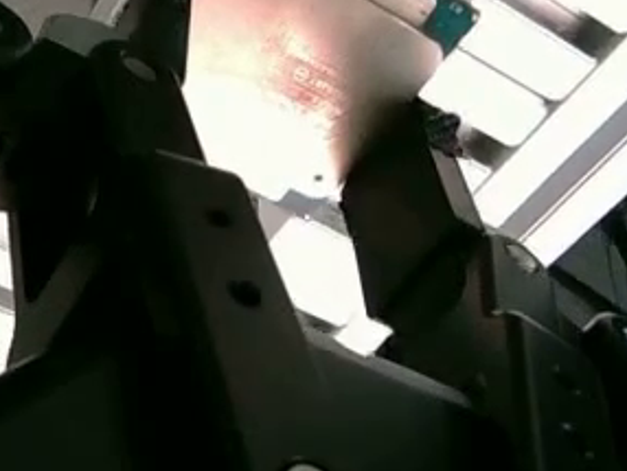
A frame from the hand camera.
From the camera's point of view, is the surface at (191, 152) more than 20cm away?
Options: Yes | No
No
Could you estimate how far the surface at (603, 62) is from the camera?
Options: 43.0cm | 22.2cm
22.2cm
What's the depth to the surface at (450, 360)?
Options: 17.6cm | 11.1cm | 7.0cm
11.1cm
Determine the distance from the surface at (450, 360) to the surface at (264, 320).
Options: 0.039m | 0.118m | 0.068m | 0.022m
0.039m
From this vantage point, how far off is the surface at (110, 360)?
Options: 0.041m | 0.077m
0.077m
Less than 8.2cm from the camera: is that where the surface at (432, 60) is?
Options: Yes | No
No
